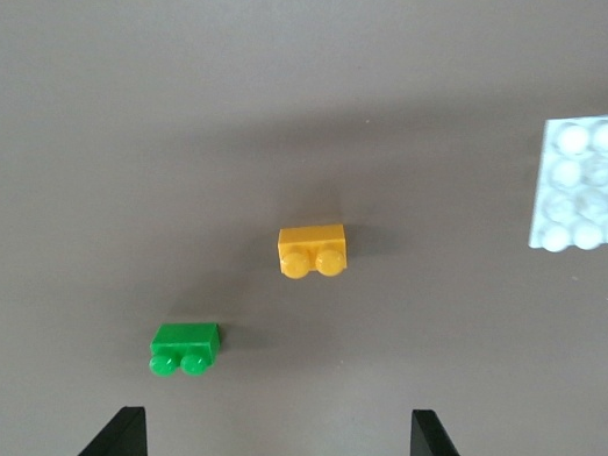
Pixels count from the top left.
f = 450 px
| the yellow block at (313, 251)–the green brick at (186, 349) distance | 0.173 m |
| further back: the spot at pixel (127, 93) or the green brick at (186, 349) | The green brick at (186, 349) |
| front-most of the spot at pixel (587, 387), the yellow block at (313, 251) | The yellow block at (313, 251) |
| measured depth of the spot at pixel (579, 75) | 0.389 m |
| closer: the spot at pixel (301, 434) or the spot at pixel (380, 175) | The spot at pixel (380, 175) |
